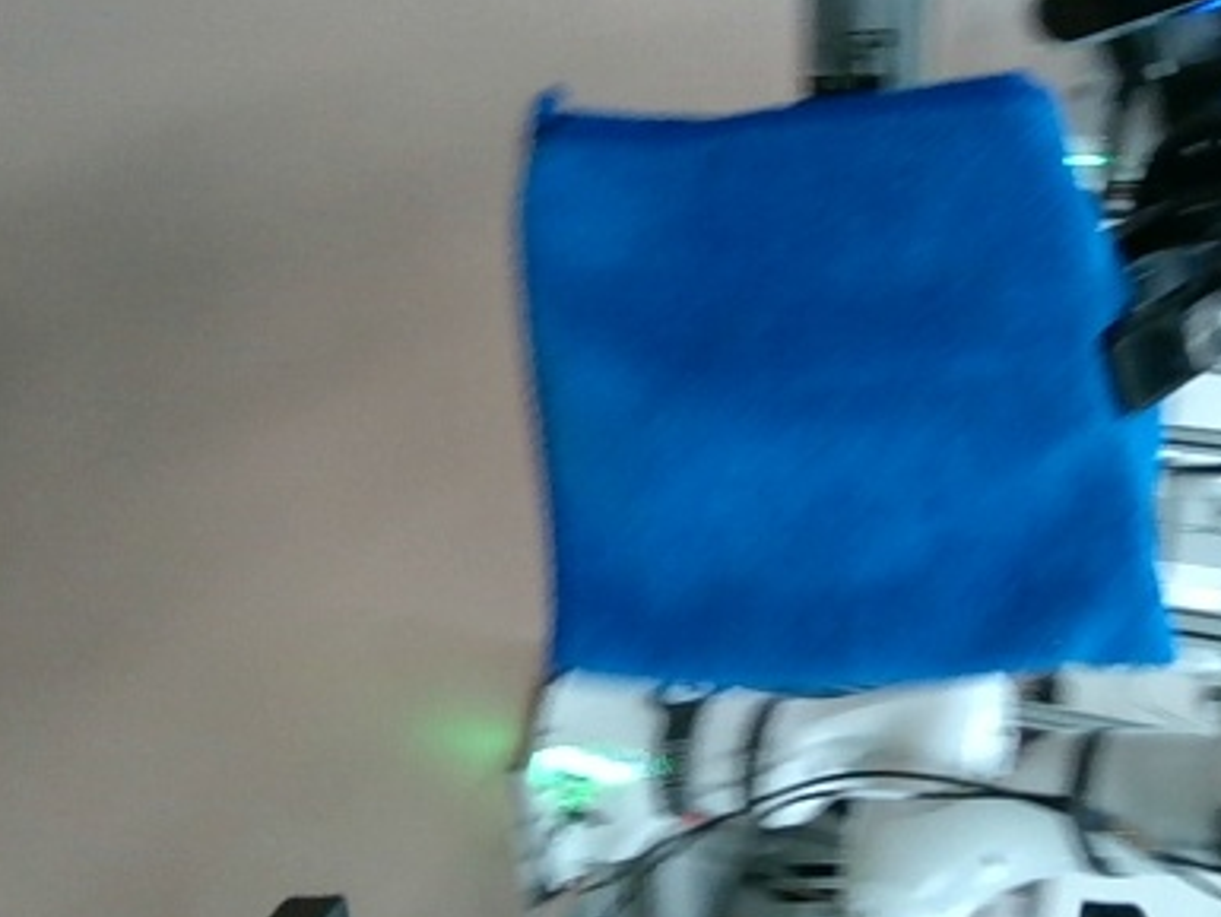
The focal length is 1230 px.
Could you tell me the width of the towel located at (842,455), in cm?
roughly 17.4cm

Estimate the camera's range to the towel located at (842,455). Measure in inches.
roughly 14.8in

